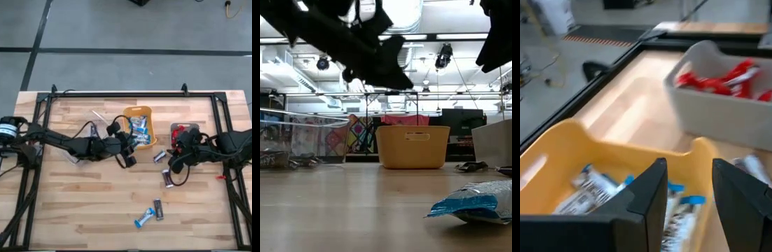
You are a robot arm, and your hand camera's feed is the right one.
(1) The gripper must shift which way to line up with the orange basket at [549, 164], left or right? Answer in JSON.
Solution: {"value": "left"}
